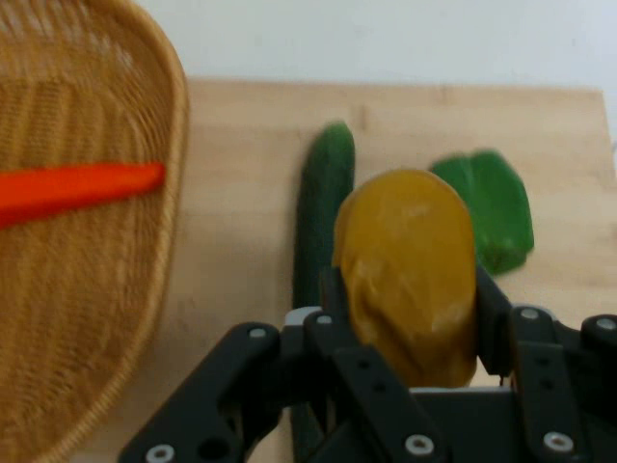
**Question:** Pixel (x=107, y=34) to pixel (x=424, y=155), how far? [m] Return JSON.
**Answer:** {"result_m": 0.25}

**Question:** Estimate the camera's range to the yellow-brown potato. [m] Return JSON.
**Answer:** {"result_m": 0.17}

